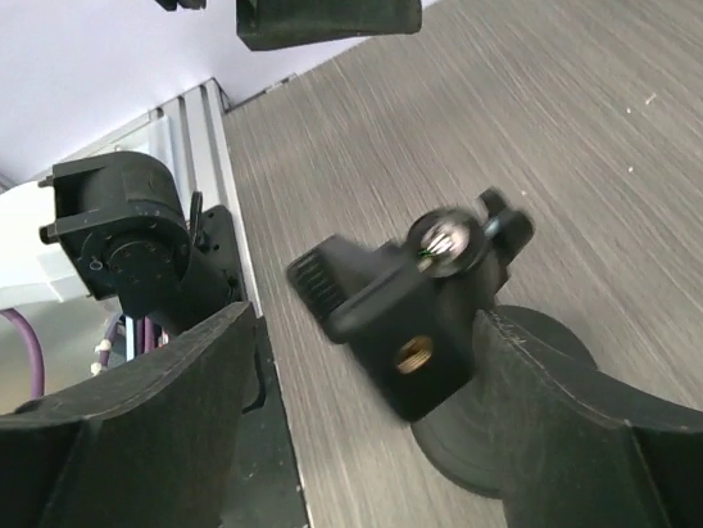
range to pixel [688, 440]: 4.9 centimetres.
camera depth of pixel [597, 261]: 31.5 centimetres.
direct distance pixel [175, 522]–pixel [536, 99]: 40.1 centimetres.
